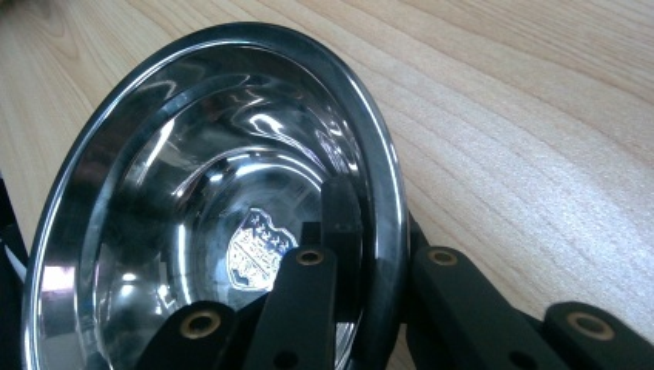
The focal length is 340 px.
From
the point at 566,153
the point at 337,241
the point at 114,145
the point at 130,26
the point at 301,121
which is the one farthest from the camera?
the point at 130,26

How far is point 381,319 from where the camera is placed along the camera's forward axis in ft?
0.23

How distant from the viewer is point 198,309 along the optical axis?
0.06 metres

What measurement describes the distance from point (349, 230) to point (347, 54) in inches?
3.78

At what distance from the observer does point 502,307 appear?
5.6cm

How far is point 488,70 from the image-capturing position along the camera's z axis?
4.63 inches

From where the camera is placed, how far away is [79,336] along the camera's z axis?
0.12 m

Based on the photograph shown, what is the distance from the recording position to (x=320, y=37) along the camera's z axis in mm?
153

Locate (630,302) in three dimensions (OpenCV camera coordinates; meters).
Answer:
(0.079, 0.031, 0.087)

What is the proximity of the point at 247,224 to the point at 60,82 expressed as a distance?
0.679ft

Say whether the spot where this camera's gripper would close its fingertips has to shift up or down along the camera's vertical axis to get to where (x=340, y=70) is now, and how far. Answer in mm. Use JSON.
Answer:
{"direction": "up", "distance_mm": 36}

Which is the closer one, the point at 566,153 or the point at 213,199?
the point at 566,153

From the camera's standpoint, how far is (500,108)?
0.11m

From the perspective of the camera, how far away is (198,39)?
116mm

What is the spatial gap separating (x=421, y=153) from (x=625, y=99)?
6.0cm

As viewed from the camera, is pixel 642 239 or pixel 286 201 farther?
pixel 286 201

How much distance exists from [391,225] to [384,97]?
0.236ft

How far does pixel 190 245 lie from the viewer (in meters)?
0.16

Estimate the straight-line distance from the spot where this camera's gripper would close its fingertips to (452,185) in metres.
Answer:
0.03

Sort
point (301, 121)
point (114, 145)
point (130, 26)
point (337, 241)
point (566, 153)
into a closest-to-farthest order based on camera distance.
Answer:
point (337, 241) → point (566, 153) → point (301, 121) → point (114, 145) → point (130, 26)

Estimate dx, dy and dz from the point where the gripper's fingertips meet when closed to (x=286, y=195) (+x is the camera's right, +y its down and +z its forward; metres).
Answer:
(-0.025, -0.002, 0.026)

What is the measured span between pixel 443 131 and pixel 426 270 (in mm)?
66

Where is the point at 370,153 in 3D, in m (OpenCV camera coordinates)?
(0.011, -0.007, 0.080)

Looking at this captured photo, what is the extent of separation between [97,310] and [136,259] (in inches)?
0.98

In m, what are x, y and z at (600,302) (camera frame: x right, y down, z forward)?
(0.074, 0.032, 0.089)

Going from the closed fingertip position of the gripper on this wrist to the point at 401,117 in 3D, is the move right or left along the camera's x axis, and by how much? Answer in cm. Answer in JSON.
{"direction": "right", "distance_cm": 2.0}

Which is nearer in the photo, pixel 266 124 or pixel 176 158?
pixel 266 124
